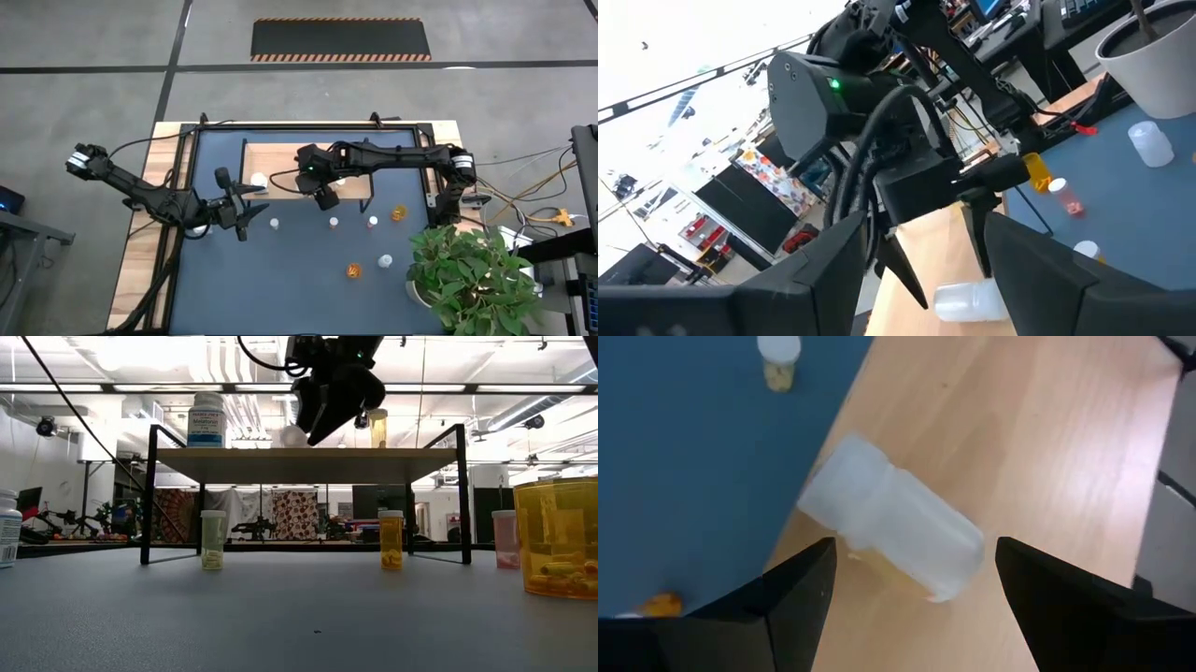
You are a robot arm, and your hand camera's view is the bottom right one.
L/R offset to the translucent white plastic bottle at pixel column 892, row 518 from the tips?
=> Left by 1.1 cm
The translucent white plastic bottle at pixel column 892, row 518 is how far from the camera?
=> 10.4 cm
